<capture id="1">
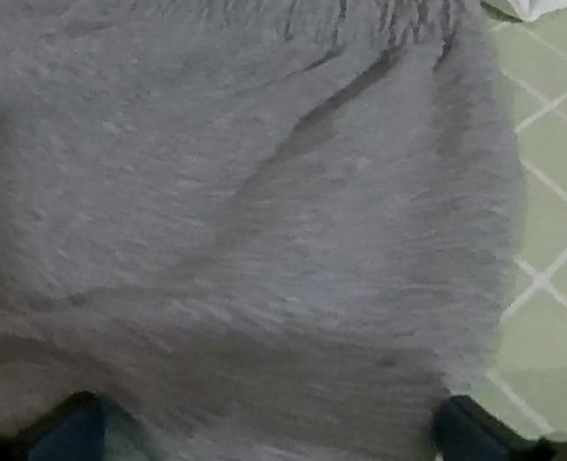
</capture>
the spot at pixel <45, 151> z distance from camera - 167 mm
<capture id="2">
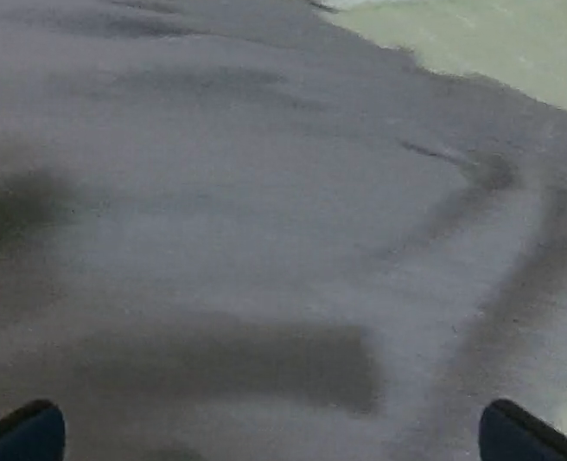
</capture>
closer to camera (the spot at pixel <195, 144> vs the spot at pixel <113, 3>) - The spot at pixel <195, 144>
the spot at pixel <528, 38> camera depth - 352 mm
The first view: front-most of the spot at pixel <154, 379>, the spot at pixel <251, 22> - The spot at pixel <154, 379>
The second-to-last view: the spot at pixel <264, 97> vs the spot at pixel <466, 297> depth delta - 42 mm
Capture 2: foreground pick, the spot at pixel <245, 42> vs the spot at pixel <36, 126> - The spot at pixel <36, 126>
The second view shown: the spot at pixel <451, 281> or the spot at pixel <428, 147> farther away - The spot at pixel <428, 147>
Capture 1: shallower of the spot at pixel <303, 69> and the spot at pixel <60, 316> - The spot at pixel <60, 316>
